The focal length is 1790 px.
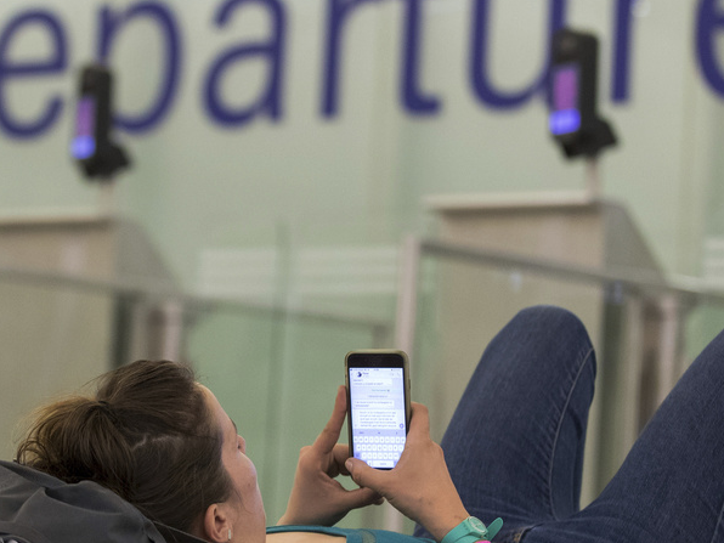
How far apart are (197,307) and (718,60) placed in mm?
2303

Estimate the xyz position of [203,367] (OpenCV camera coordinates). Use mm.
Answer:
(-482, 292, 5421)

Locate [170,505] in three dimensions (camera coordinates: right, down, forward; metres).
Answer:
(-0.20, 0.24, 1.84)

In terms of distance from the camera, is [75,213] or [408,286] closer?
[408,286]

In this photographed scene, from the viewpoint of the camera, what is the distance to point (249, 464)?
192 centimetres

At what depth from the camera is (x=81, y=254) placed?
6.25 m

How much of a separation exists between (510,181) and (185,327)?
1766 mm

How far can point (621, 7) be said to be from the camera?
6835 millimetres

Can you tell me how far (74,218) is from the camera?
621cm

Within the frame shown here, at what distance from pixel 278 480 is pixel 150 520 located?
3.18 m

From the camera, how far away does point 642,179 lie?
681cm

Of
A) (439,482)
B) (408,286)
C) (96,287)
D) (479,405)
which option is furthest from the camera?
(96,287)

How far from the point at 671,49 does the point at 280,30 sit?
64.5 inches

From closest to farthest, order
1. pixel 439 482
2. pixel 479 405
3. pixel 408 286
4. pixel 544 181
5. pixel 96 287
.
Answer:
1. pixel 439 482
2. pixel 479 405
3. pixel 408 286
4. pixel 96 287
5. pixel 544 181

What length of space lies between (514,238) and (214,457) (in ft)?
11.5

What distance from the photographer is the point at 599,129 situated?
5088mm

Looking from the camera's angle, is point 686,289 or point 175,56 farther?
point 175,56

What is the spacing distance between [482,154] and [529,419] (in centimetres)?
477

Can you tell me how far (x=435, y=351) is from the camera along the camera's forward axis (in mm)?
4230

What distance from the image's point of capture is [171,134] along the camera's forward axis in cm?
761

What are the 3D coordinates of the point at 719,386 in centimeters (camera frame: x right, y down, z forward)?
(43, 14, 215)

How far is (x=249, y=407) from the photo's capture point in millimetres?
5036
